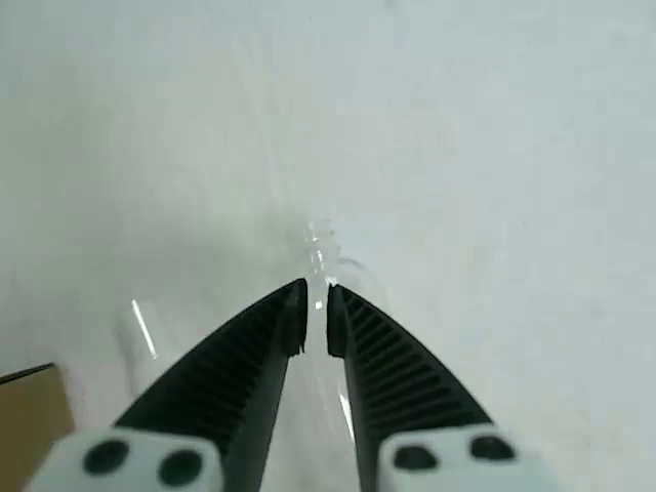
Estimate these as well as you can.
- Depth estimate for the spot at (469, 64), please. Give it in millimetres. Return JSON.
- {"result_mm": 211}
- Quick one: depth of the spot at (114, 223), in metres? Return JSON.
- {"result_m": 0.211}
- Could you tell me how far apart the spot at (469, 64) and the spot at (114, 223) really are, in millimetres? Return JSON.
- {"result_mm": 177}
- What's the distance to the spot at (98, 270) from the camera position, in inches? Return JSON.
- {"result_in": 8.1}
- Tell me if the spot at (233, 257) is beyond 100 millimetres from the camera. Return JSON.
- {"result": true}
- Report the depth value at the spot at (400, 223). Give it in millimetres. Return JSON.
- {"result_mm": 198}
